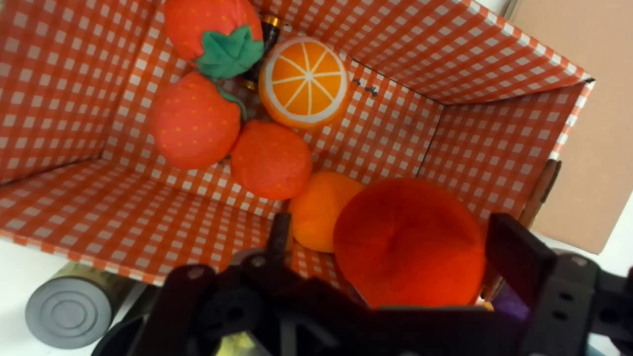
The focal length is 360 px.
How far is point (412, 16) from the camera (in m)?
0.187
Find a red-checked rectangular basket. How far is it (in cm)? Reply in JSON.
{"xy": [462, 125], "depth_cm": 25.2}
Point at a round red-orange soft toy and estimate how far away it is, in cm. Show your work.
Location: (194, 117)
Edges: (165, 157), (219, 94)
Size in the image = sqrt((219 - 165)**2 + (157 - 94)**2) = 83 px
Physical size ~ 4.6 cm
Distance = focal length * physical size / size in the image = 360 * 4.6 / 83 = 20.0 cm
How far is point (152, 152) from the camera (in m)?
0.237
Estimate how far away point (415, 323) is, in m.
0.090
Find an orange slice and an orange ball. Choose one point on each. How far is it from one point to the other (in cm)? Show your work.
Orange slice: pixel (304, 80), depth ~ 20.7 cm
Orange ball: pixel (315, 208), depth ~ 22.8 cm
Offset across the image ~ 7.5 cm
Depth offset = 22.8 - 20.7 = 2.1 cm
Total distance = sqrt(offset across the image**2 + depth offset**2) = sqrt(7.5**2 + 2.1**2) = 7.8 cm
